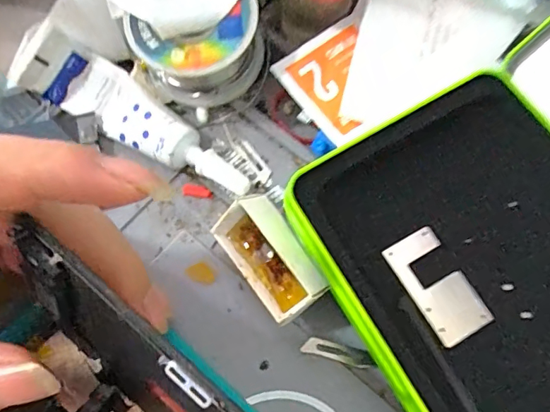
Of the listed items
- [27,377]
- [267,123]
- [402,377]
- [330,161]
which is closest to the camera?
[27,377]

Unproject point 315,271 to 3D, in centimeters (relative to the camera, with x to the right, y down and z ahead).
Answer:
(1.6, 2.5, 18.3)

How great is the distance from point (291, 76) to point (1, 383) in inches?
5.93

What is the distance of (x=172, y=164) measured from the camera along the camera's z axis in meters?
0.207

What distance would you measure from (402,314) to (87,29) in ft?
0.588

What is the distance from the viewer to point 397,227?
0.175 m

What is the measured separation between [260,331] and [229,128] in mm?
92

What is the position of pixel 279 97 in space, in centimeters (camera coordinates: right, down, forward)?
(0.2, -5.1, 22.6)

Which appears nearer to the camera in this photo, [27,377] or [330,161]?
[27,377]

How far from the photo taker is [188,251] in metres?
0.205

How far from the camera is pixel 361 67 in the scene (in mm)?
204

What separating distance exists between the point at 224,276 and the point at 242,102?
0.080 m

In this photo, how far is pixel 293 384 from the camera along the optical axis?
18.5 cm

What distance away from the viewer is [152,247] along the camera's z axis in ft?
0.677

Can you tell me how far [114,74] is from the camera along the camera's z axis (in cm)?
22.1

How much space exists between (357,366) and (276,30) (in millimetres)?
159

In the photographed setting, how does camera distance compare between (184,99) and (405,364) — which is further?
(184,99)

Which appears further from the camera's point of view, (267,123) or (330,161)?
(267,123)

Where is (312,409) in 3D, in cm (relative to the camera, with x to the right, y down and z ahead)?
(1.4, 7.7, 18.2)

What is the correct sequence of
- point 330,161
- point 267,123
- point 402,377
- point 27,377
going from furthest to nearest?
1. point 267,123
2. point 330,161
3. point 402,377
4. point 27,377

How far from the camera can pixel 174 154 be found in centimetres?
20.2

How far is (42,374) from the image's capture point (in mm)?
123

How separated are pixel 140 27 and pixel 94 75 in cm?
4.1
